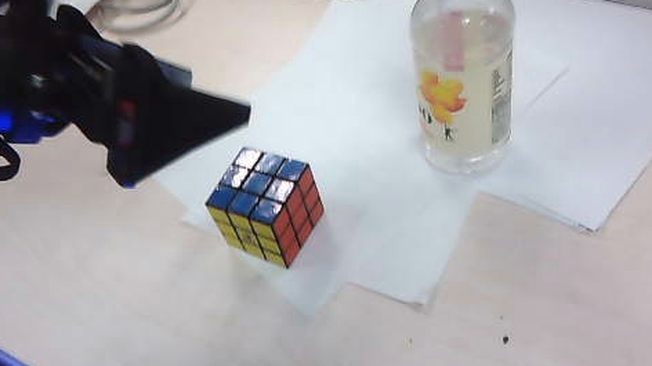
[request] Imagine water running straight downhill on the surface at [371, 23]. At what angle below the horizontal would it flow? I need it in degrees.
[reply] 0
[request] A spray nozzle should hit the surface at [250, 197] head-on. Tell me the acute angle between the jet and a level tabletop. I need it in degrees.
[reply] 88
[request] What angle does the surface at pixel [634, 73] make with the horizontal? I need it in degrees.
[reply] 1
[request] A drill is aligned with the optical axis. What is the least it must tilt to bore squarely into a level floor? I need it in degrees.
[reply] 39
